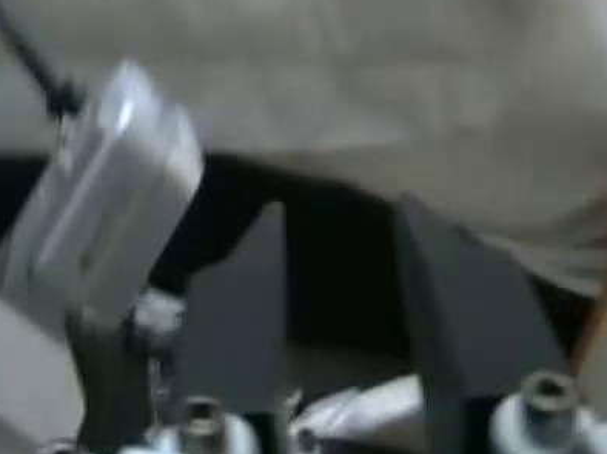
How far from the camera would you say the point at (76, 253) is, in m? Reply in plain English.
The point at (76, 253) sits about 0.176 metres away.
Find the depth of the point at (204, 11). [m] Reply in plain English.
0.391 metres.
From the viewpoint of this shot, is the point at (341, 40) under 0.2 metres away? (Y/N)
N
